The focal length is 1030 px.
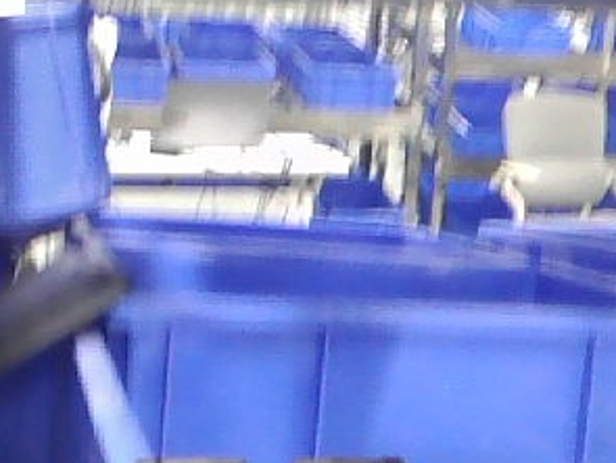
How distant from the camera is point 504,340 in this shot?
698 mm

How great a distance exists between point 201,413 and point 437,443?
16.6 centimetres

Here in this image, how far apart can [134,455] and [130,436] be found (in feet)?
0.074

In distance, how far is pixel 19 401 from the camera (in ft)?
2.446

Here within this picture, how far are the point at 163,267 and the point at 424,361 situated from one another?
13.65 inches

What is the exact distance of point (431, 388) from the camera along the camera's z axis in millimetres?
699

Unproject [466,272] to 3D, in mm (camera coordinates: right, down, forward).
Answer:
(157, 41, 1034)

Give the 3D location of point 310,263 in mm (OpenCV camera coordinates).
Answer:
(2, 32, 1012)

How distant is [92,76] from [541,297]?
18.70 inches

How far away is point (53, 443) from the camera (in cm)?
75.3

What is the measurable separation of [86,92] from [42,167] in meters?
0.078

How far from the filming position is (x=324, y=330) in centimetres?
66.7

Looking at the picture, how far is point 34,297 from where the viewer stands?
656 mm

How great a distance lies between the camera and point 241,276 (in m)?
0.996

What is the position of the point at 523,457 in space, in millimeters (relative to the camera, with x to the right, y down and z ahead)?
(147, 156, 719)

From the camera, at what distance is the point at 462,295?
1.033 meters

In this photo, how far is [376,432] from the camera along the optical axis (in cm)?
69.7
